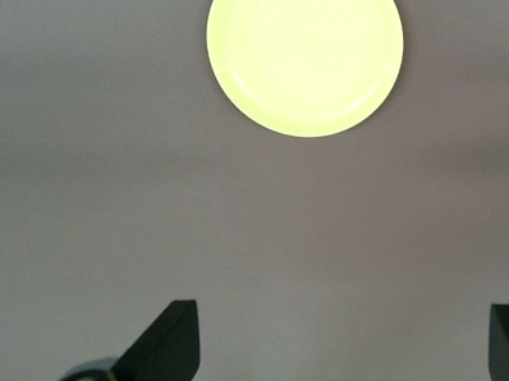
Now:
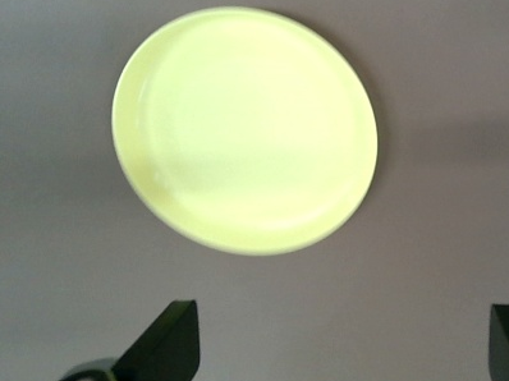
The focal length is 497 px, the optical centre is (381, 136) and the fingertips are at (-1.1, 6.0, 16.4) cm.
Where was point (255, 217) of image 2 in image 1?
[296, 107]
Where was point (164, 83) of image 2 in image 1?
out of view
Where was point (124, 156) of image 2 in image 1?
[211, 46]
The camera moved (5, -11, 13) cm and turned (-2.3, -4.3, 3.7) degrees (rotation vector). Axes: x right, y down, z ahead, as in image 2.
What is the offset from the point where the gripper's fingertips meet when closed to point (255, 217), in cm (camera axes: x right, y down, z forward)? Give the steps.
Match in image 1: (296, 107)
Lens distortion: small
Without the rotation = (296, 107) rotated by (2.3, 4.3, -3.7) degrees = (331, 92)
Shift in y = 92 - 217 = -125 px
Pixels from centre = 92 - 136 = -44 px
Depth = (focal length * move down - pixels from centre * move ahead) / shift = (497 * (-11) - (-44) * 13) / (-125) = (-5467 - (-572)) / (-125) = -4895 / (-125) = 39.2 cm
Right of the camera = (x - centre x) * depth / focal length = (255 - 381) * 39.2 / 497 = -9.9 cm
Down from the camera = (y - centre y) * depth / focal length = (217 - 136) * 39.2 / 497 = 6.4 cm
Offset = (right, down, depth) - fingertips = (-9.9, 6.4, 39.2) - (-1.1, 6.0, 16.4) = (-8.8, 0.4, 22.8) cm
Between the fingers? no
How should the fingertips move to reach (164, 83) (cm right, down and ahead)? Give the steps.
Match in image 1: out of view, so can't triangulate
Depth ≈ 34.4 cm
Right of the camera ≈ -15.2 cm
Down from the camera ≈ -3.7 cm
Offset = (right, down, depth) - fingertips = (-15.2, -3.7, 34.4) - (-1.1, 6.0, 16.4) = (-14.1, -9.7, 18.0) cm
Between the fingers? no
